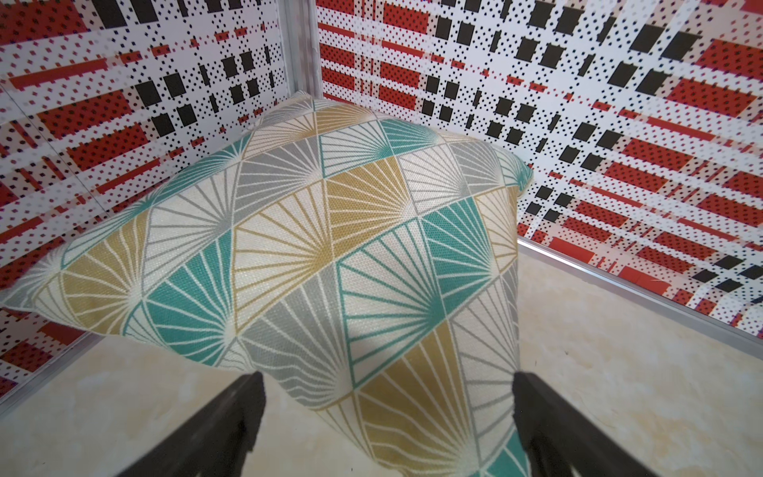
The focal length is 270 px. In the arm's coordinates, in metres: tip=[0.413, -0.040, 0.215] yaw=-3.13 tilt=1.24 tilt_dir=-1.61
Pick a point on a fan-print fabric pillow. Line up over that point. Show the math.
Fan-print fabric pillow: pixel (316, 260)
Spot straight below the gripper: (362, 441)
Gap right in the image: about -0.040 m
Gap up in the image: about 0.084 m
Image right, in the arm's axes = (cos(yaw), sin(yaw)) = (cos(-3.13), sin(-3.13)) = (-1.000, -0.012)
Image up, in the arm's axes = (-sin(yaw), cos(yaw)) = (0.012, -1.000)
Move = gap right * image right + gap up * image up = -0.040 * (-1.000, -0.012) + 0.084 * (0.012, -1.000) = (0.041, -0.084) m
New position = tip + move = (0.413, -0.040) + (0.041, -0.084) = (0.454, -0.124) m
Length of the move = sqrt(0.041^2 + (-0.084)^2) = 0.093 m
Lined up already (within 0.02 m)? 0.093 >= 0.02, so no
